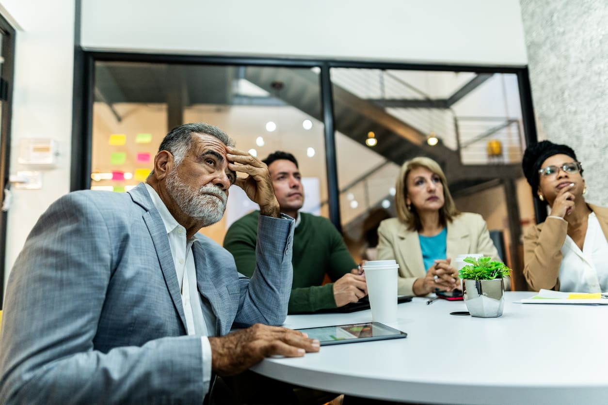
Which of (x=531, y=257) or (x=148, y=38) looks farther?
(x=148, y=38)

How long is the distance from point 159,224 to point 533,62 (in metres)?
3.11

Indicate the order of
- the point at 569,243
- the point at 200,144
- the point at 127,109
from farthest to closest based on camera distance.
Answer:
the point at 127,109, the point at 569,243, the point at 200,144

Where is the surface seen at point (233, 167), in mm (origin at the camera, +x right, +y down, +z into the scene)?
(-212, -107, 1245)

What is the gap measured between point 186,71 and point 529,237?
2352 mm

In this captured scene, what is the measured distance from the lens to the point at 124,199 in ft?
3.23

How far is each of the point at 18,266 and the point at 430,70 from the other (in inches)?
116

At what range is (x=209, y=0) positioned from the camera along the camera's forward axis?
284 centimetres

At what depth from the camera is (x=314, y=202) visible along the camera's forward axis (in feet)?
9.15

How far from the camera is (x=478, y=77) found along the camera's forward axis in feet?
10.3

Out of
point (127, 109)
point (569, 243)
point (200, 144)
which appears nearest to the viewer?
point (200, 144)

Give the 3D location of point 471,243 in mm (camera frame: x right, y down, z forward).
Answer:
(896, 220, 2201)

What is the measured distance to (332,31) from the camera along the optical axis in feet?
9.65

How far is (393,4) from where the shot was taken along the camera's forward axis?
3033 millimetres

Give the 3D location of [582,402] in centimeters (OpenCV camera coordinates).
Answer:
(37, 26, 54)

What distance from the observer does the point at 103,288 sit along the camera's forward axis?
80cm

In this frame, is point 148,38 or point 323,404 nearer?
point 323,404

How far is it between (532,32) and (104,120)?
3096mm

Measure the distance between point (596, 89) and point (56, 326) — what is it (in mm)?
2907

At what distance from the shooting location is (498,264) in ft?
3.53

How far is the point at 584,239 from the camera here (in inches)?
76.7

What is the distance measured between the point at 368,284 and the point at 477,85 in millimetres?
2549

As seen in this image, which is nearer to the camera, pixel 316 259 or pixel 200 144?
pixel 200 144
